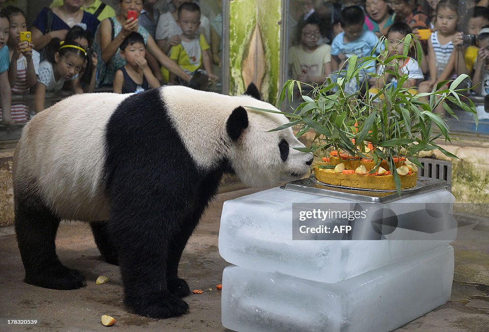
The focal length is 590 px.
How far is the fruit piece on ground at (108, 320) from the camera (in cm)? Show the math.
Endpoints: (100, 320), (115, 320)
Actual size: about 8.5 cm
Apparent size = 115 - 100 = 15 px
Distance from the camera = focal length * actual size / apparent size = 590 * 8.5 / 15 = 334.3 cm
